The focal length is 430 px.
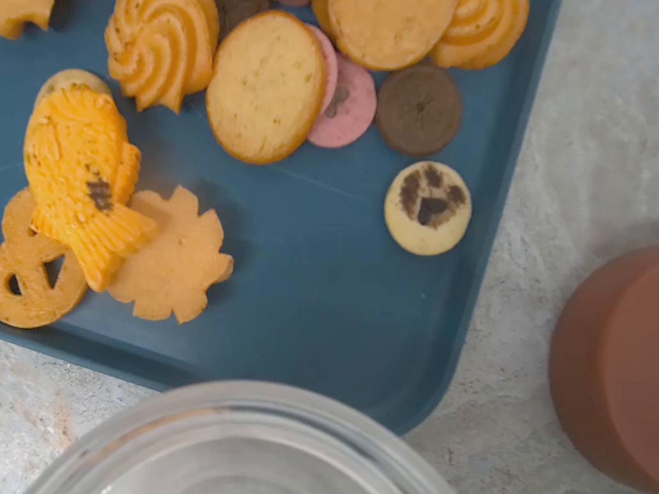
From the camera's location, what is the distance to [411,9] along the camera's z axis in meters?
0.16

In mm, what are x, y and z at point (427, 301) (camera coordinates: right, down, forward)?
(34, 20, 168)

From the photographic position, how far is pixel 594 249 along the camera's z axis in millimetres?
185

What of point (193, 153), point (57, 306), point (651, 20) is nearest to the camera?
point (57, 306)

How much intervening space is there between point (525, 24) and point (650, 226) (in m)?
0.08

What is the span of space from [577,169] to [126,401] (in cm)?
18.7

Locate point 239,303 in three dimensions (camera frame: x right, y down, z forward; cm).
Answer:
(-3.4, 2.0, 15.6)

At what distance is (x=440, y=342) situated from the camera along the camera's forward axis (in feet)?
0.54

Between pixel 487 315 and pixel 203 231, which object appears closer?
pixel 203 231

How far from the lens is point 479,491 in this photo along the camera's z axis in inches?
6.45

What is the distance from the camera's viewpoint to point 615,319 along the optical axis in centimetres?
16.4

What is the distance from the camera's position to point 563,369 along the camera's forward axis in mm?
168

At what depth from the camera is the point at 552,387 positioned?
6.77 inches

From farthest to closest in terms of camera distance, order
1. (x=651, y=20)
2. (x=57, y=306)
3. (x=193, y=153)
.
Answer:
(x=651, y=20), (x=193, y=153), (x=57, y=306)

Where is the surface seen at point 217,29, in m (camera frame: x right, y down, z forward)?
(-0.039, -0.067, 0.152)

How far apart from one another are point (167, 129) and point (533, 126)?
13.6cm

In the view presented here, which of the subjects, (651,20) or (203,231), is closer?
(203,231)

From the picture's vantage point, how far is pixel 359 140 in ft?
0.56

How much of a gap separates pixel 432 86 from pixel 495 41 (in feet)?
0.08

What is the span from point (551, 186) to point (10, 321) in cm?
20.4

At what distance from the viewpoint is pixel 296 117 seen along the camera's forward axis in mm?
151

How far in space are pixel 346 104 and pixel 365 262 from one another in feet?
0.17
